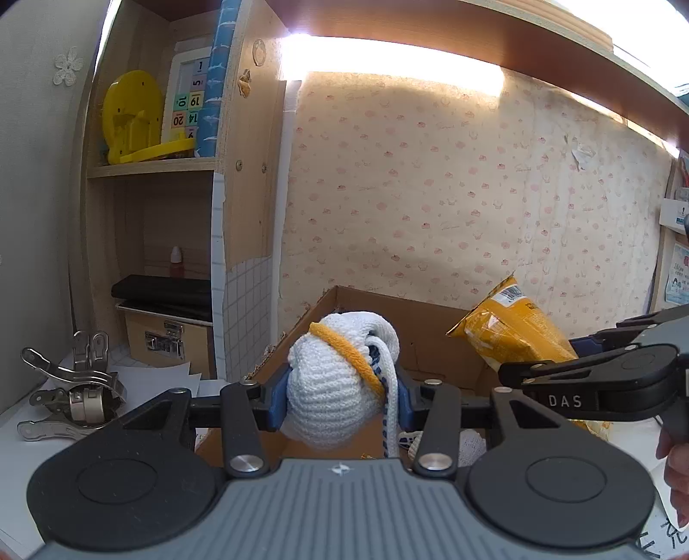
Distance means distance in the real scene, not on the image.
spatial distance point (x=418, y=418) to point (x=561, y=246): 38.0 cm
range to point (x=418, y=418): 9.2 cm
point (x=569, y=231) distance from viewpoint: 33.6 cm
